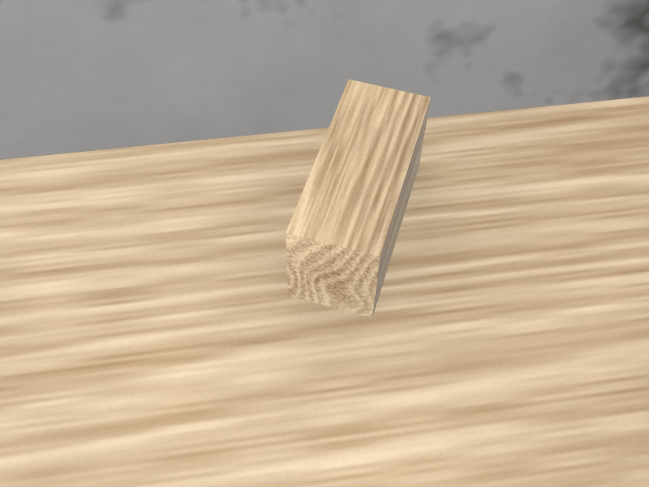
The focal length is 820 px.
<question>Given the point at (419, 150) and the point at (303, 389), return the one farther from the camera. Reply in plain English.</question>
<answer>Out of the point at (419, 150) and the point at (303, 389), the one further from the camera is the point at (419, 150).</answer>
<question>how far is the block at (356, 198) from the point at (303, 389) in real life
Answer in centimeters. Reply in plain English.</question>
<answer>In the real scene, the point at (303, 389) and the block at (356, 198) are separated by 5.0 cm, point to point.</answer>
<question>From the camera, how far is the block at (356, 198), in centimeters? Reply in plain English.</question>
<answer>The z-distance from the camera to the block at (356, 198) is 20.7 cm.</answer>
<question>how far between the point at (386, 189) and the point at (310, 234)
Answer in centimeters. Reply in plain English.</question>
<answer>Straight-line distance, the point at (386, 189) to the point at (310, 234): 2.4 cm.</answer>
